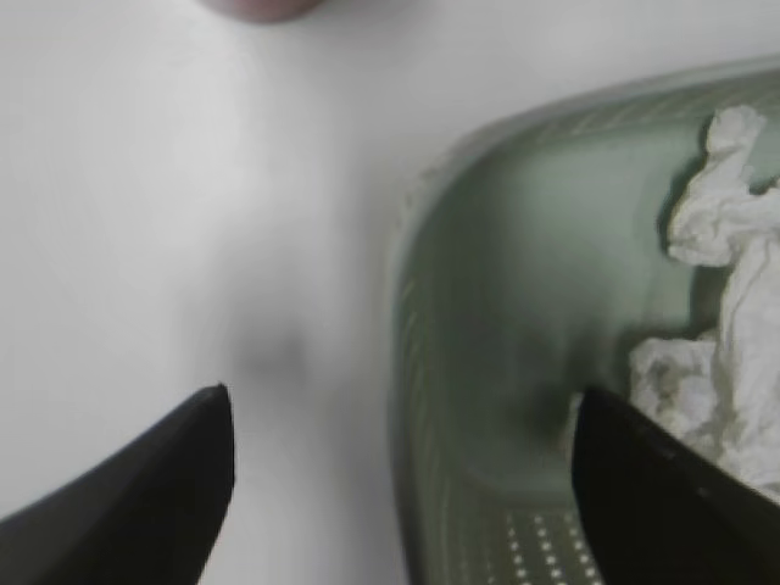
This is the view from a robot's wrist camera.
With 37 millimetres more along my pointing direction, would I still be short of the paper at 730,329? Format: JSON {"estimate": true}
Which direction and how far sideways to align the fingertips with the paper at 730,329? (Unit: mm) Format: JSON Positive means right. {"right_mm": 97}
